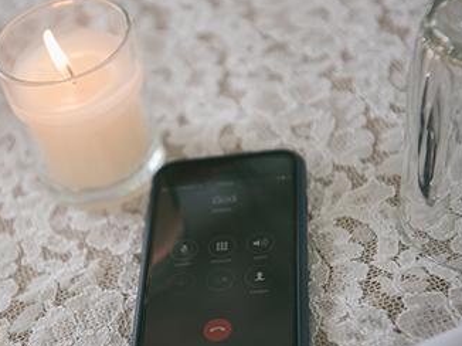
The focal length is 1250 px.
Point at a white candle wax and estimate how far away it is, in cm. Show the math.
Location: (84, 109)
Opposite edges: (63, 37), (106, 185)
Apparent size = sqrt((106 - 63)**2 + (185 - 37)**2) = 154 px
True size ~ 7.9 cm
Depth = focal length * true size / apparent size = 1250 * 7.9 / 154 = 64.1 cm
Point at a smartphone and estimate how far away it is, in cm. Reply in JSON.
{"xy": [223, 289], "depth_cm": 58.3}
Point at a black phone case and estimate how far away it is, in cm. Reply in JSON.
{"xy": [302, 321], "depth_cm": 56.1}
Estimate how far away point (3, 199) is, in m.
0.68
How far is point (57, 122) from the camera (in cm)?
62.9
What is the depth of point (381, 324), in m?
0.57
